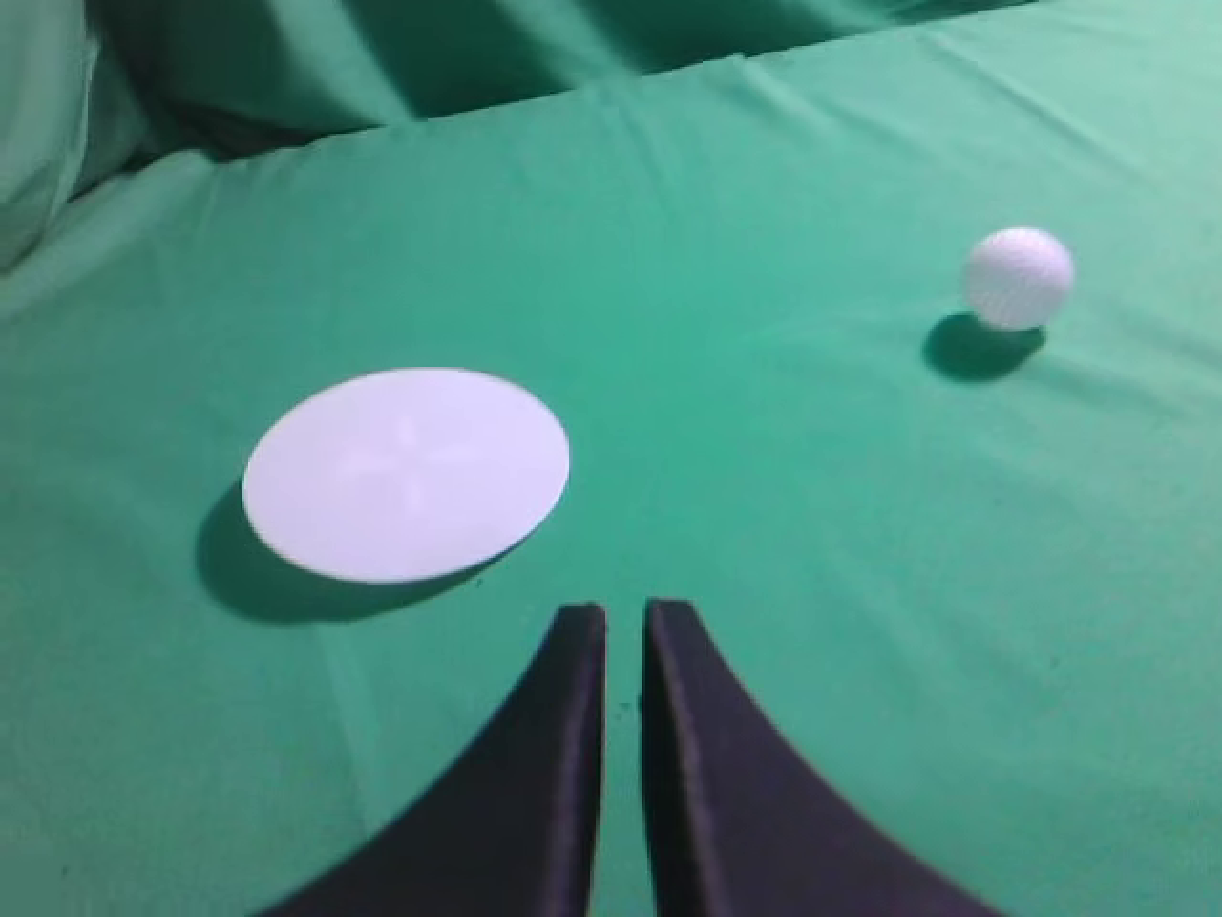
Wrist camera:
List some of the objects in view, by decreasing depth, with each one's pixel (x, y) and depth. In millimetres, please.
1. white ball: [1016, 279]; 356 mm
2. white round plate: [403, 474]; 346 mm

